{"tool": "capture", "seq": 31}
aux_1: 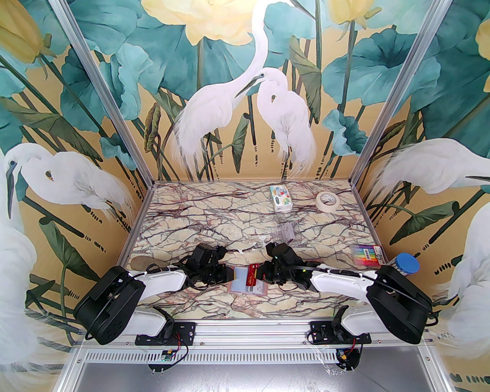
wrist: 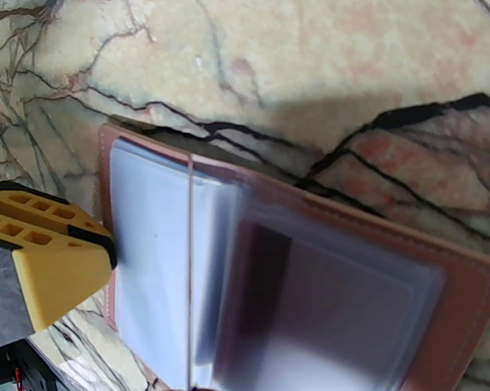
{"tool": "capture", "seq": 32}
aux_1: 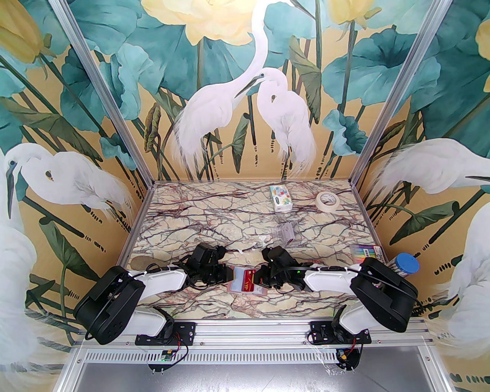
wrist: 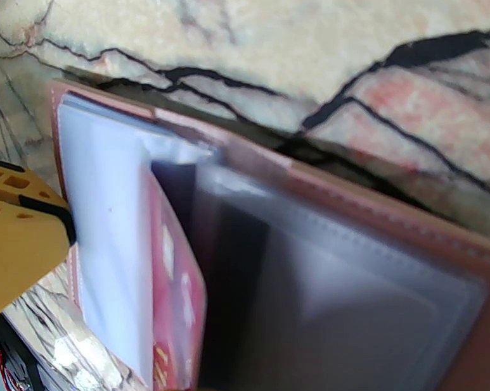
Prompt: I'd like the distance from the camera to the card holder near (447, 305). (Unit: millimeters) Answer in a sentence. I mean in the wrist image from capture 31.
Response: The distance between the lens and the card holder near (447, 305) is 89 mm.

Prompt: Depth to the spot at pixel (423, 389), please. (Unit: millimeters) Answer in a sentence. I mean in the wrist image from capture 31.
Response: The spot at pixel (423, 389) has a depth from the camera of 95 mm.

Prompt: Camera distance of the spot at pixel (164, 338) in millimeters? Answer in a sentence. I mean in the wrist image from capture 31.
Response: The z-distance from the camera to the spot at pixel (164, 338) is 159 mm.

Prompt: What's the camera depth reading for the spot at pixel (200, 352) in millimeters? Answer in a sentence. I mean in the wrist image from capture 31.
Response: Measured from the camera, the spot at pixel (200, 352) is 144 mm away.

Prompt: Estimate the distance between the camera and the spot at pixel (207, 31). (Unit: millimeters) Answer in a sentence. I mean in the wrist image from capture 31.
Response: The range from the camera to the spot at pixel (207, 31) is 131 mm.

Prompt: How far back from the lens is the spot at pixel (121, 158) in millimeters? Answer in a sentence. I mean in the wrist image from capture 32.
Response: The distance between the lens and the spot at pixel (121, 158) is 114 mm.

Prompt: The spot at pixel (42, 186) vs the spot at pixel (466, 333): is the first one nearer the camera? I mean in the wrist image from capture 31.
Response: no

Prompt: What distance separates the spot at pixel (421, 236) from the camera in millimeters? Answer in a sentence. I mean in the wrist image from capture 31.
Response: The z-distance from the camera to the spot at pixel (421, 236) is 94 mm.

